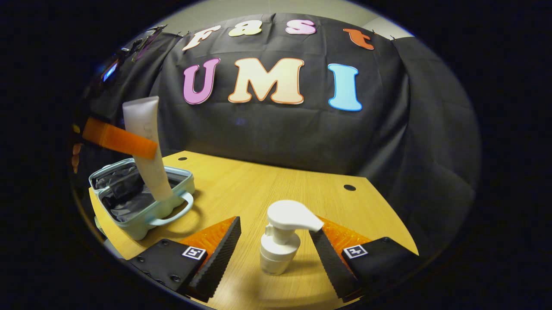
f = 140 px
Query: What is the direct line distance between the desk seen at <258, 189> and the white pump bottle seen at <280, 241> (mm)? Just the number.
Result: 350
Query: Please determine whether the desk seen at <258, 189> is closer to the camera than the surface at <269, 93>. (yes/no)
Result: yes
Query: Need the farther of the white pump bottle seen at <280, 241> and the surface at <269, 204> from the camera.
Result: surface at <269, 204>
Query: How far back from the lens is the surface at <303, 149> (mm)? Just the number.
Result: 648
